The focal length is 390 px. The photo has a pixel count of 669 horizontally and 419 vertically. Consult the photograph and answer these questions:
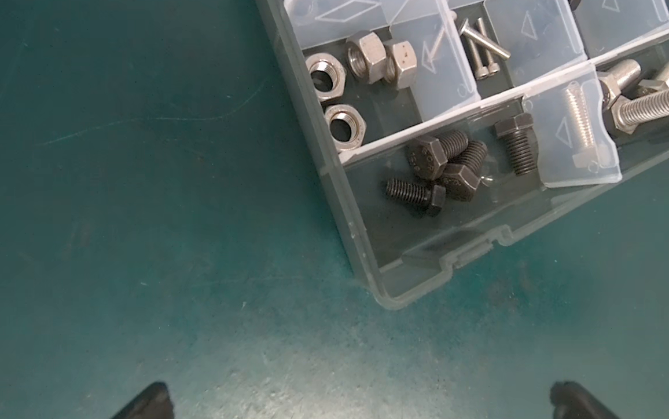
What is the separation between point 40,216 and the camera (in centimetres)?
18.4

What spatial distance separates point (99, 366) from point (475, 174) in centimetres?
20.3

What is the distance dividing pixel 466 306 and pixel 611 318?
4.35 inches

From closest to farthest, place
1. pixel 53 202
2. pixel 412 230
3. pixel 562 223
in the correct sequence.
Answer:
pixel 53 202
pixel 412 230
pixel 562 223

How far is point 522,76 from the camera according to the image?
234mm

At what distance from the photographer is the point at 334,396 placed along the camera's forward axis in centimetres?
20.7

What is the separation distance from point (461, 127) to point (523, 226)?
71 mm

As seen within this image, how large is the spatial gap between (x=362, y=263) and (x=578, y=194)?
0.424 ft

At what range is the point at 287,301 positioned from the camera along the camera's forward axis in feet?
0.673

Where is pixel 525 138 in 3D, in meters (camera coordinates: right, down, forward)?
(0.117, -0.041, 0.228)

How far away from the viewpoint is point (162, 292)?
0.193 metres

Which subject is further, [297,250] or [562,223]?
[562,223]

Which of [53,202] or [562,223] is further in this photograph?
[562,223]

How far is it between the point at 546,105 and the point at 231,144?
0.181 metres

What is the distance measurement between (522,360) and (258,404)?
15.5 cm

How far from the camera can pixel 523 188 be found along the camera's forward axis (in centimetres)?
23.9

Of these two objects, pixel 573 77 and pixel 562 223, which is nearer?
pixel 573 77

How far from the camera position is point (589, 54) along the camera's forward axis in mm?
261

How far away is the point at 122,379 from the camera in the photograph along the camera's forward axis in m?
0.187

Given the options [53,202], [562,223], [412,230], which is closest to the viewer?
[53,202]

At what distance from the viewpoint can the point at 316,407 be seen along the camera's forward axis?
20.5 centimetres

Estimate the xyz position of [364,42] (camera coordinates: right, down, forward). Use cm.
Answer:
(1.6, -8.1, 19.7)

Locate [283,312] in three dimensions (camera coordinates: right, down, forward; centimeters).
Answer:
(-2.5, 4.8, 20.5)
